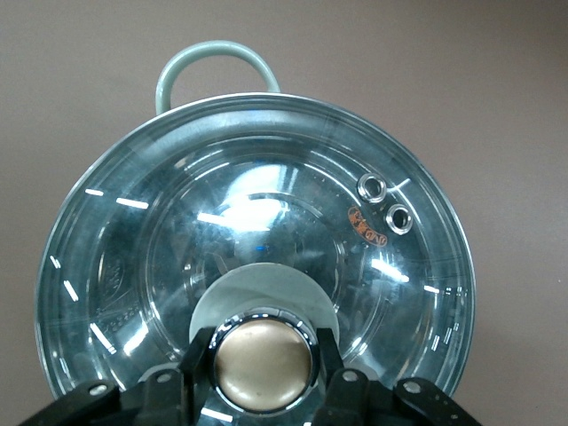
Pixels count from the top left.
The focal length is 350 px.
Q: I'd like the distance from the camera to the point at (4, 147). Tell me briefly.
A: Roughly 12.0 inches from the viewpoint.
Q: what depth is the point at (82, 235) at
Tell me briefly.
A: Approximately 7.1 inches.
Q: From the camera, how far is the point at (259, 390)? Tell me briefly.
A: Approximately 5.3 inches.
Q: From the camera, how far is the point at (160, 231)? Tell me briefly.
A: 7.7 inches, roughly.
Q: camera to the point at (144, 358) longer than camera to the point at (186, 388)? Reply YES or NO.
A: YES
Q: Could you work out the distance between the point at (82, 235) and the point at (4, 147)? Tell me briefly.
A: Looks like 8.1 inches.
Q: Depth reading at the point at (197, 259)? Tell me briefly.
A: 7.8 inches, roughly.
